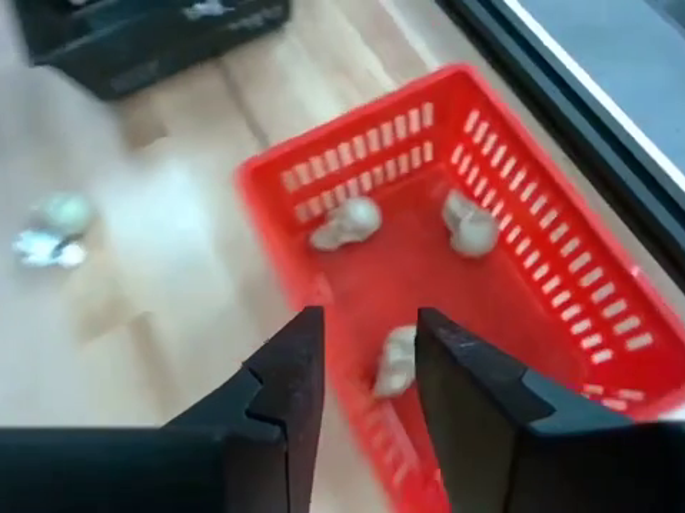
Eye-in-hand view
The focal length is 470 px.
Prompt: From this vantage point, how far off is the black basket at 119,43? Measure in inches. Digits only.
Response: 9.8

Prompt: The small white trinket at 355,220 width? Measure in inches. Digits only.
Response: 0.7

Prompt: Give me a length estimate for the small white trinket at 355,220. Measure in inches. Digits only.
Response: 1.4

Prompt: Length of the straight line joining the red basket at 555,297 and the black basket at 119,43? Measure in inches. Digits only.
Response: 10.0

